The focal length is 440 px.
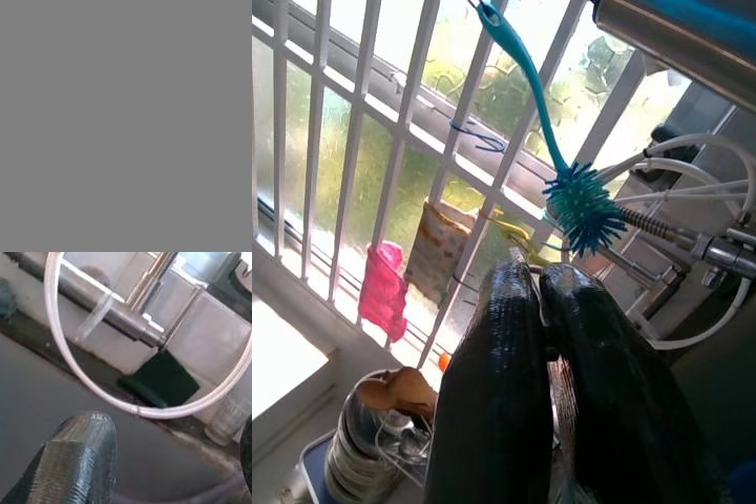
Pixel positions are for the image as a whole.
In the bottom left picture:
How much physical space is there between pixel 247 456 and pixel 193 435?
366 millimetres

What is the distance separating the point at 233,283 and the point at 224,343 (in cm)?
7.5

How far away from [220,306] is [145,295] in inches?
3.93

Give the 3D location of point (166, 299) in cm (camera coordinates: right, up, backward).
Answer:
(4.3, 8.1, -45.1)

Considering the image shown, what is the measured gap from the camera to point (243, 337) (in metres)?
0.486

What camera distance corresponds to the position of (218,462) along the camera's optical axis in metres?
0.459

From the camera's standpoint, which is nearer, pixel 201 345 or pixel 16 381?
pixel 16 381

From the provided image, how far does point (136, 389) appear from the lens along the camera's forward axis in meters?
0.455

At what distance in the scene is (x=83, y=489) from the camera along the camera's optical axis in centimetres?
6.5

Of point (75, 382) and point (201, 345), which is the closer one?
point (75, 382)

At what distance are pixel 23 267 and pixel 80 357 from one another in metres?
0.104

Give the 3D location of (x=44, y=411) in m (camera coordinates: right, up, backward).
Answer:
(-0.080, -0.034, -0.433)

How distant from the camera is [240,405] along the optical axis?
0.470 meters

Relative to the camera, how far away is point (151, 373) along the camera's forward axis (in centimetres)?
48.4

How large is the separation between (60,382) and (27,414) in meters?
0.048

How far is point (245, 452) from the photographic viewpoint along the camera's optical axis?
10.2 centimetres

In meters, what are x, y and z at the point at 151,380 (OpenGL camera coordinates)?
(0.029, -0.003, -0.483)

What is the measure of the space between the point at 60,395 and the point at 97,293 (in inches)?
4.11

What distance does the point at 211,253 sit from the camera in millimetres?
517

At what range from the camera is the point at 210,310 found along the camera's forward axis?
0.476m
